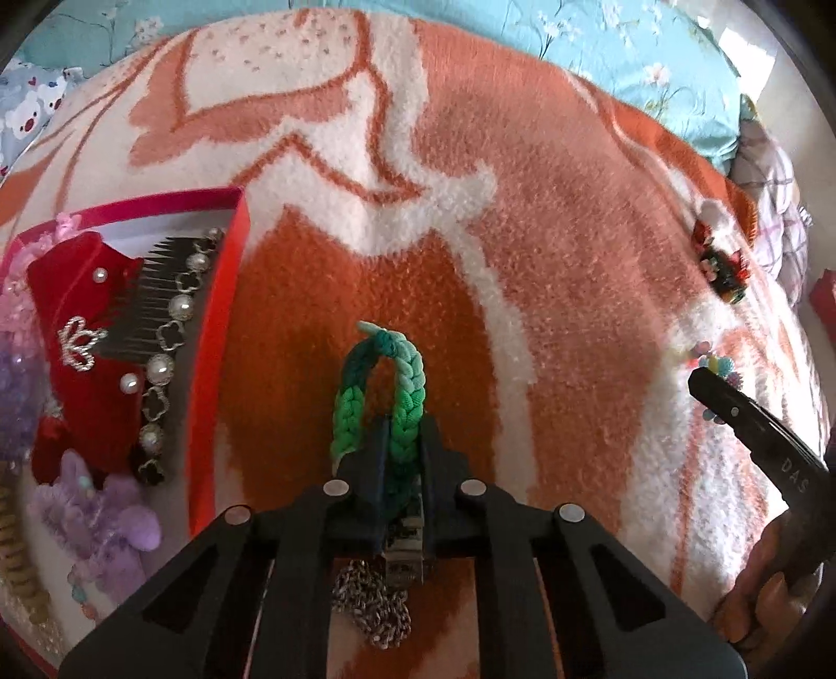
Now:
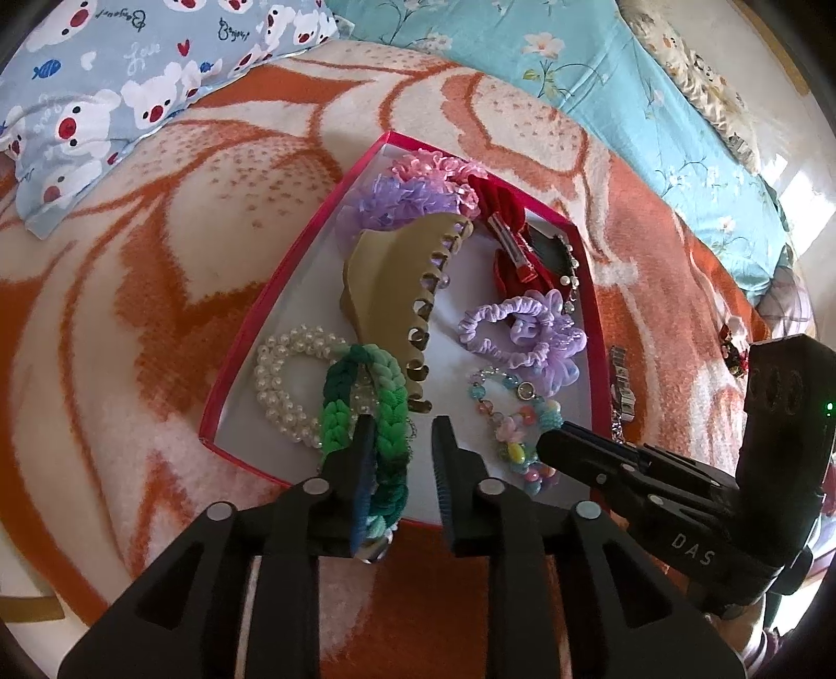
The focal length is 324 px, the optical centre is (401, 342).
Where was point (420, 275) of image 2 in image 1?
out of view
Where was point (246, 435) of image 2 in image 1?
out of view
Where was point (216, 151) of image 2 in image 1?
out of view
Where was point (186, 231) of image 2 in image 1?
out of view
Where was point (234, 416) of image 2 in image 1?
out of view
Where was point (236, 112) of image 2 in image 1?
out of view
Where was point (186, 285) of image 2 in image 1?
out of view
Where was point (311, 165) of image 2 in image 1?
out of view
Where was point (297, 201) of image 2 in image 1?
out of view
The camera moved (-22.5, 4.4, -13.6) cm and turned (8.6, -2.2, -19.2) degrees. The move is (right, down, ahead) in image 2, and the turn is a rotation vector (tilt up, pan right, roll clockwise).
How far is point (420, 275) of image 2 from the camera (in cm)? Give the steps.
In image 1: out of view, so can't triangulate
Depth by eye ≈ 15.8 cm
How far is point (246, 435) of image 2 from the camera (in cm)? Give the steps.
In image 1: out of view, so can't triangulate
Depth by eye ≈ 12.0 cm
